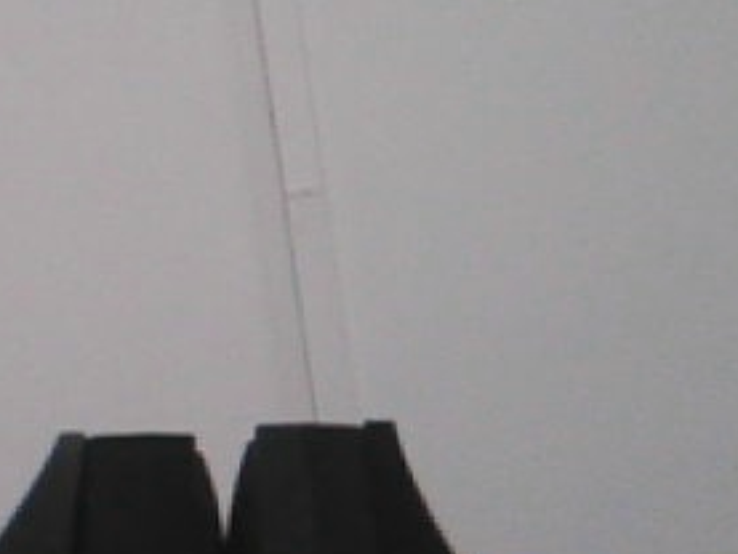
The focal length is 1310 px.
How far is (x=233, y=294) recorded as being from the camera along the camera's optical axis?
0.819 meters

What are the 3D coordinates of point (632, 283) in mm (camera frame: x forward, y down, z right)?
(863, 3, 166)

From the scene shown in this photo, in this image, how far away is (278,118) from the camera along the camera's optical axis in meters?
0.837

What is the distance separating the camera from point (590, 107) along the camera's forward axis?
86.9cm

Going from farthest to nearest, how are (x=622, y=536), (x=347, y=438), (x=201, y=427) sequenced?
(x=622, y=536) > (x=201, y=427) > (x=347, y=438)

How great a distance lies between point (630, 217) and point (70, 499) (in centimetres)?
79.1

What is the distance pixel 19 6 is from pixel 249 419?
30.2 cm

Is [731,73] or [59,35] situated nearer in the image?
[59,35]

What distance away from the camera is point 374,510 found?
98mm

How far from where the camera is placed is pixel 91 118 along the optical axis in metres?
0.818

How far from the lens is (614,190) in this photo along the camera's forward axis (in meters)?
0.866

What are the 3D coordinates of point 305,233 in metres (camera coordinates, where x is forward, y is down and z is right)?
(0.832, -0.028, -0.040)

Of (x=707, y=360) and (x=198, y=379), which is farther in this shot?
(x=707, y=360)

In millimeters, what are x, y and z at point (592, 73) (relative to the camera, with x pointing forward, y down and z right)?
(871, -133, 144)

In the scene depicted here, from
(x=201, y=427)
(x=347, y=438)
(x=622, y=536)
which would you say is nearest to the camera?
(x=347, y=438)

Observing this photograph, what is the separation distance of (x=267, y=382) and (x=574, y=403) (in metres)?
0.193

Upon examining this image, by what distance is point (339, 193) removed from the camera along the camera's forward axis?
837 millimetres

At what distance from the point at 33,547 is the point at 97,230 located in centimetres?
73.3

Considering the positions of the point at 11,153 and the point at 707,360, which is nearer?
the point at 11,153

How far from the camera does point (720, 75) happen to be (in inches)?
34.82

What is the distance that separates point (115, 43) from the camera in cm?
82.6

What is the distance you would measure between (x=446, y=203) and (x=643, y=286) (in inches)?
5.31

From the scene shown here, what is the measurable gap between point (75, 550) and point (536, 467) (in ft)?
2.518
